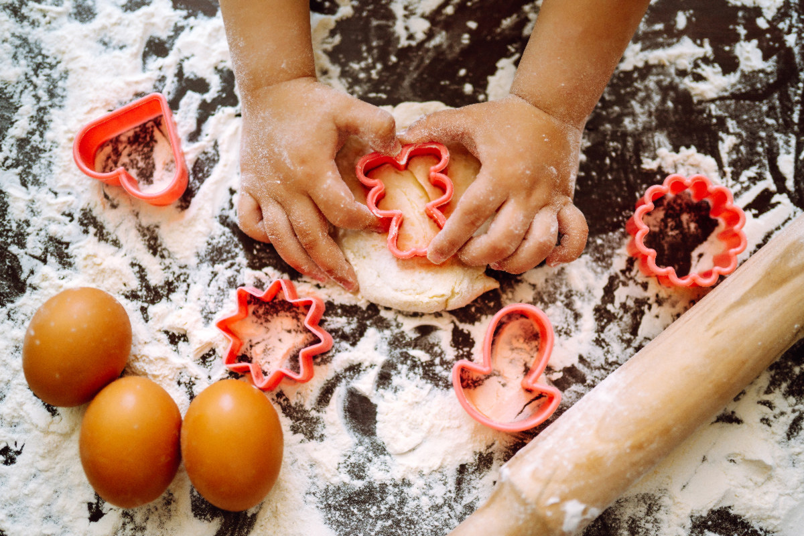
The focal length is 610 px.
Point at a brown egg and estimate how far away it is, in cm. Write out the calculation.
Location: (130, 442)
Edges: (125, 506), (135, 376)
Size in pixels = sqrt((135 - 125)^2 + (506 - 376)^2) = 130 px
Real size: about 5.4 cm
Depth = focal length * real size / size in pixels = 610 * 5.4 / 130 = 25.3 cm
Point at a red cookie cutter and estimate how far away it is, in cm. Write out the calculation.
Location: (526, 380)
Edges: (496, 428), (533, 306)
Size in pixels = sqrt((533 - 496)^2 + (428 - 306)^2) = 127 px
Real size: about 5.8 cm
Depth = focal length * real size / size in pixels = 610 * 5.8 / 127 = 27.9 cm
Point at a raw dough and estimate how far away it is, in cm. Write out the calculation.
Location: (414, 271)
Edges: (390, 108), (421, 311)
Size in pixels = sqrt((421 - 390)^2 + (311 - 108)^2) = 205 px
Real size: about 9.5 cm
Depth = focal length * real size / size in pixels = 610 * 9.5 / 205 = 28.3 cm
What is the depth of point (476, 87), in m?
0.311
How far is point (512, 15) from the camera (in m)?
0.317
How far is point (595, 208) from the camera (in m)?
0.304
